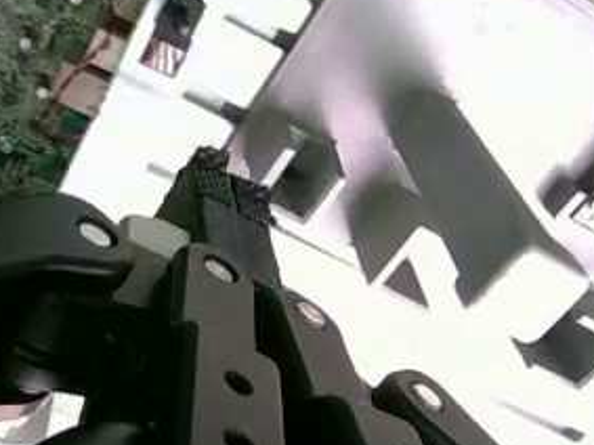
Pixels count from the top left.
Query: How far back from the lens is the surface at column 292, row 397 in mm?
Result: 109
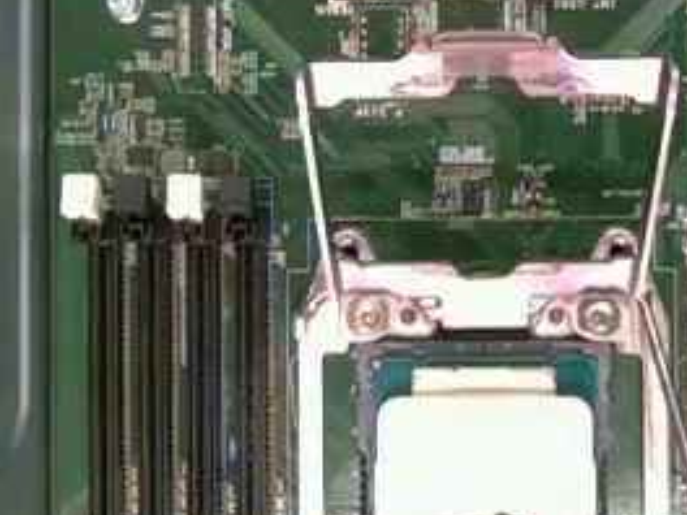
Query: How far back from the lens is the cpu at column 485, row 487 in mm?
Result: 208
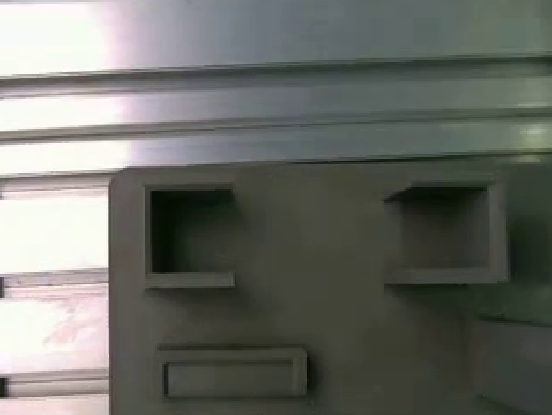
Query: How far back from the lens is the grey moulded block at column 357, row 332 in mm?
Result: 277
